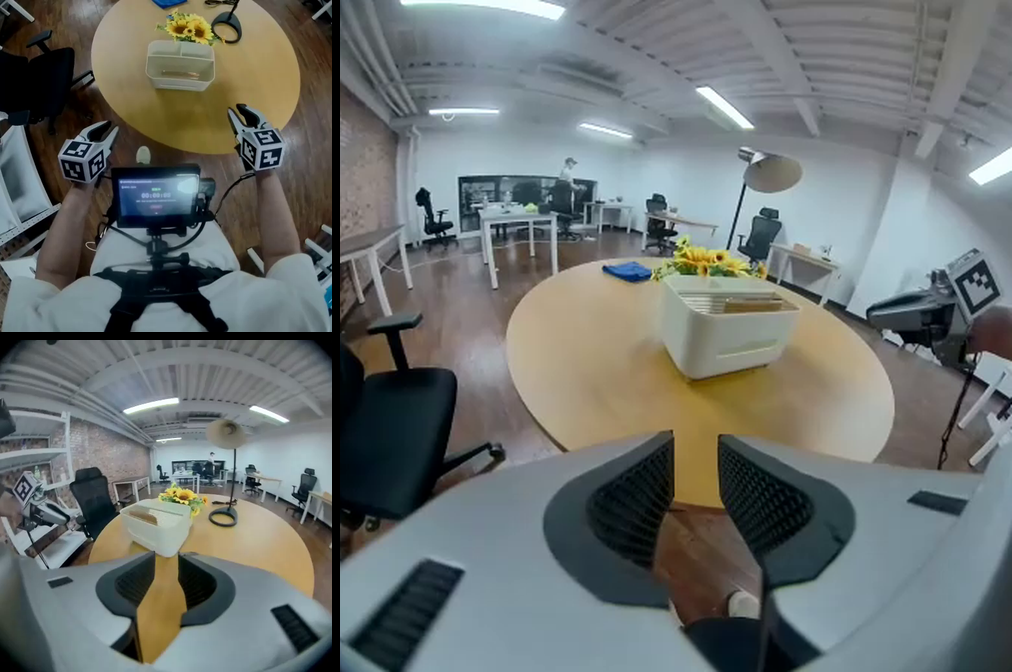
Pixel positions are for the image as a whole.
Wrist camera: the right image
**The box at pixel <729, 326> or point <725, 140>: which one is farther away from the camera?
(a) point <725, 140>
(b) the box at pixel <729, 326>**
(a) point <725, 140>

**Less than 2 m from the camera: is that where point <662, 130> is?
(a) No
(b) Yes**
(a) No

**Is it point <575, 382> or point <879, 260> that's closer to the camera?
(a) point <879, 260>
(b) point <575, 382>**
(b) point <575, 382>

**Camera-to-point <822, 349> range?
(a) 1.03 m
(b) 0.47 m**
(b) 0.47 m

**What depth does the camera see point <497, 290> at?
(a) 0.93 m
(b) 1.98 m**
(b) 1.98 m

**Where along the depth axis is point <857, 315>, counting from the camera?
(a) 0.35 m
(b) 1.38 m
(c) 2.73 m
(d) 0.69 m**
(c) 2.73 m

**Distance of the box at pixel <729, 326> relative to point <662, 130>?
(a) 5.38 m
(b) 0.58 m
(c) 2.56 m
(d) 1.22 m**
(a) 5.38 m

